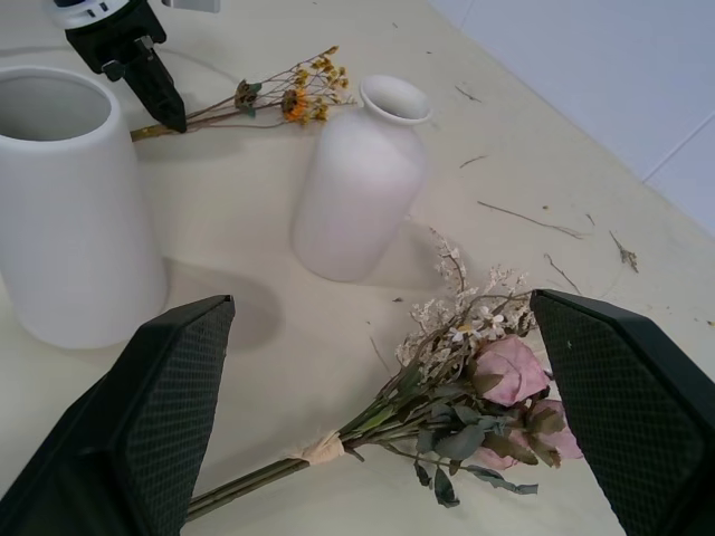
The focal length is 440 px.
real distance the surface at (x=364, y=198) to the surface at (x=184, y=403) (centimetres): 22.3
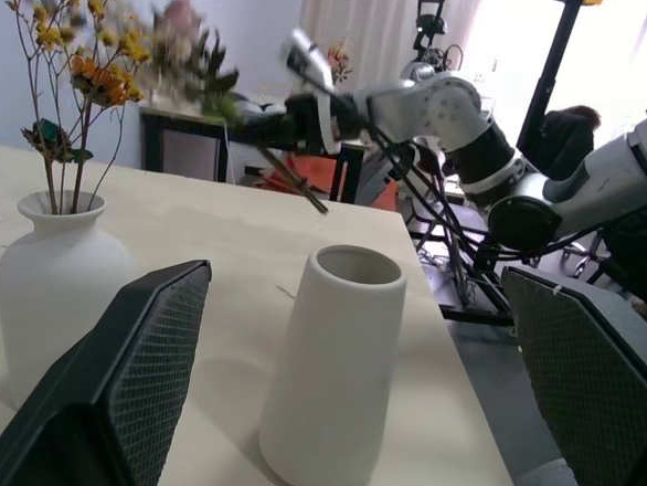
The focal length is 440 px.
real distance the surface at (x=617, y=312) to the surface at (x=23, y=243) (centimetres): 28.9
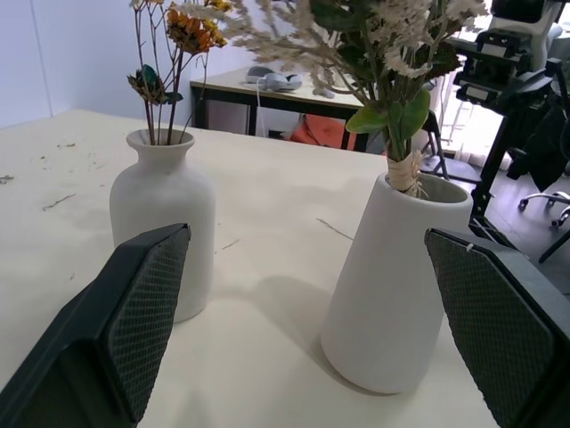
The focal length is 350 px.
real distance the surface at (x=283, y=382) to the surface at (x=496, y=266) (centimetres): 20.7
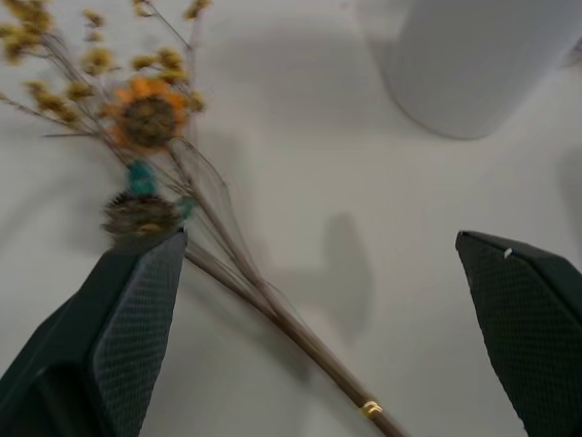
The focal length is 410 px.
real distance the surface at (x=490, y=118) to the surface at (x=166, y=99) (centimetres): 16.5
